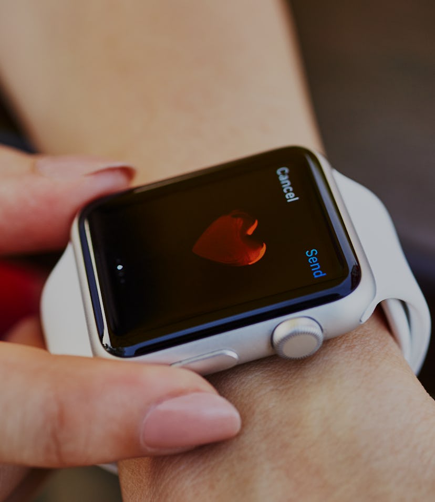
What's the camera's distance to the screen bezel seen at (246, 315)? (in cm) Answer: From the viewpoint of this photo, the screen bezel seen at (246, 315) is 11.4 cm away.
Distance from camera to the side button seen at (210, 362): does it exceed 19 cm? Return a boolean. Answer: false
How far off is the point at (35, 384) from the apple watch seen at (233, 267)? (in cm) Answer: The apple watch seen at (233, 267) and the point at (35, 384) are 3.1 cm apart.
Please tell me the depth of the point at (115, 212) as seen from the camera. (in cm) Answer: From the lens, the point at (115, 212) is about 12.9 cm away.
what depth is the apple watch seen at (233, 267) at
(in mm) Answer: Seen from the camera, the apple watch seen at (233, 267) lies at a depth of 119 mm.
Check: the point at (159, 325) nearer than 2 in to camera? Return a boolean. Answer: false
